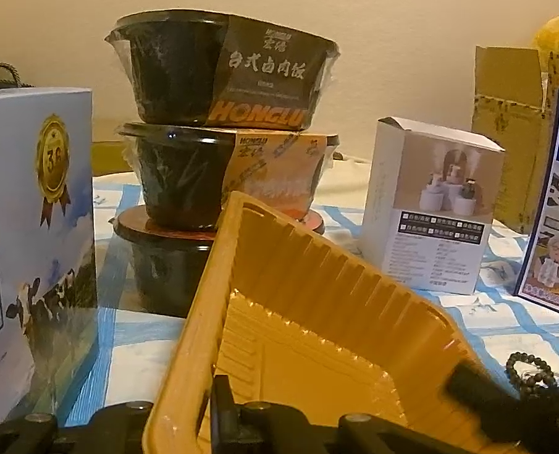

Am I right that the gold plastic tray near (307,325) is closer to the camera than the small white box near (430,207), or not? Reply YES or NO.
YES
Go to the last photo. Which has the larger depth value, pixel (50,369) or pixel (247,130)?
pixel (247,130)
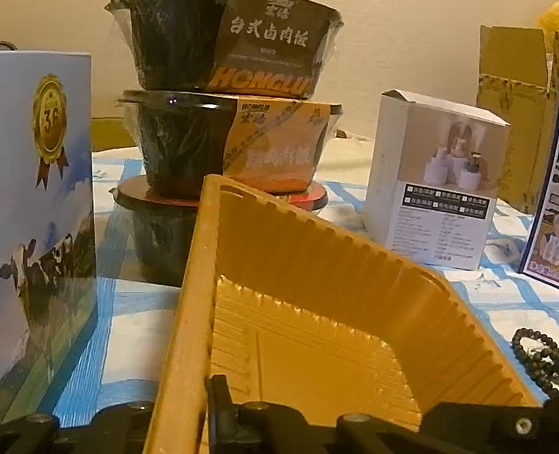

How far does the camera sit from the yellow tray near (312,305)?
around 13.7 inches
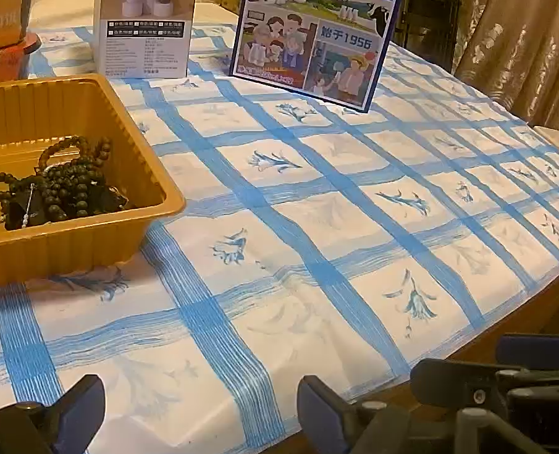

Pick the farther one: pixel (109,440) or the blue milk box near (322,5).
the blue milk box near (322,5)
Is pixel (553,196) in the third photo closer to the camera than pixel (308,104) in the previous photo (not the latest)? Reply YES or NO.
NO
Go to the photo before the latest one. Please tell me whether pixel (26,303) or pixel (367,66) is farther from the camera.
pixel (367,66)
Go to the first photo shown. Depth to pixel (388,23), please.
around 49.7 inches
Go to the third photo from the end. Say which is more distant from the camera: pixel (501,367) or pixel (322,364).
pixel (501,367)
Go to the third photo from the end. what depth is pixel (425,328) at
around 14.1 inches
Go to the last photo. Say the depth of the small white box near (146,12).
around 22.6 inches
